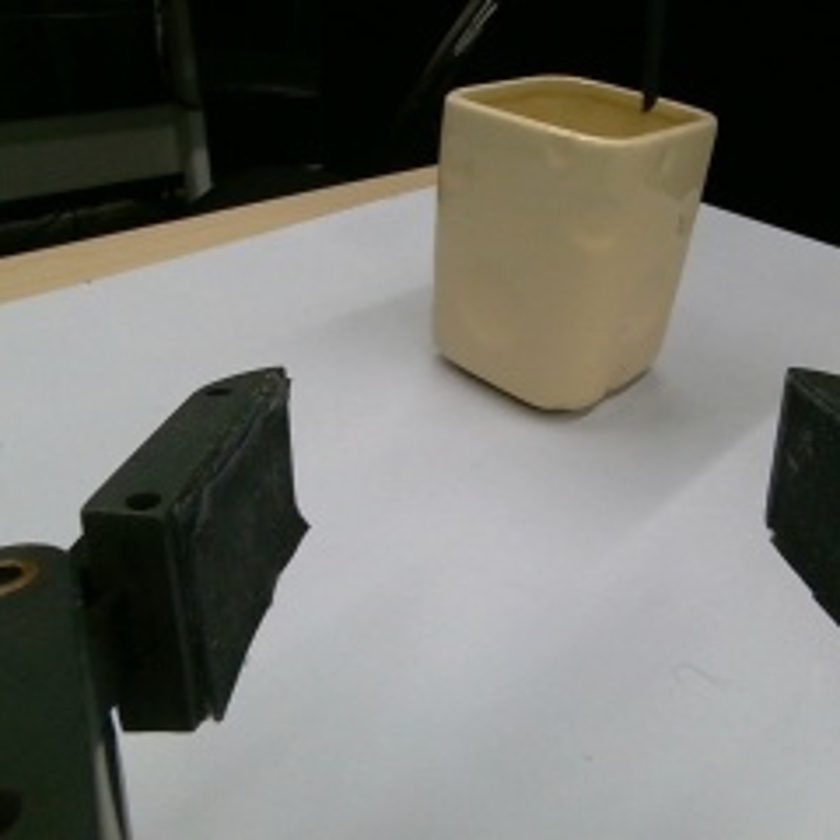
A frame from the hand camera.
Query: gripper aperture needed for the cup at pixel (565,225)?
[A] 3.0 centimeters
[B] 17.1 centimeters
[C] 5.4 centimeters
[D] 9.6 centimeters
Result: [D]
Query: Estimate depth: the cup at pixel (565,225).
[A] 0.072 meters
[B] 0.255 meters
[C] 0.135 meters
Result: [B]
